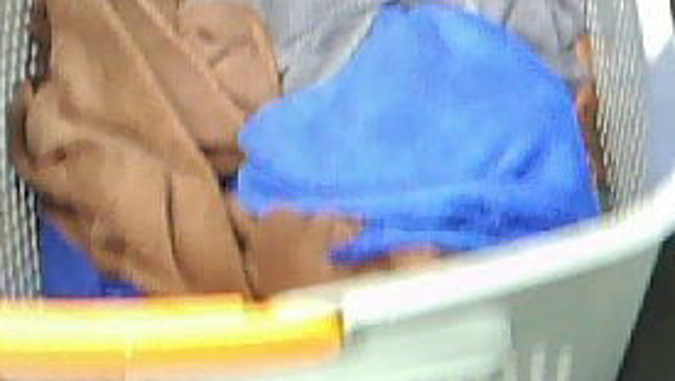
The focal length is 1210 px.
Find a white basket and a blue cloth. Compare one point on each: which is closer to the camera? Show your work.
White basket: at (474, 355), depth ≈ 39.2 cm
Blue cloth: at (443, 138), depth ≈ 50.5 cm
Compare the depths: 39.2 < 50.5
Answer: white basket
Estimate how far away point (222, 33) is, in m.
0.54
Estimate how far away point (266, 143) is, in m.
0.52
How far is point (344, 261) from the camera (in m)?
0.47
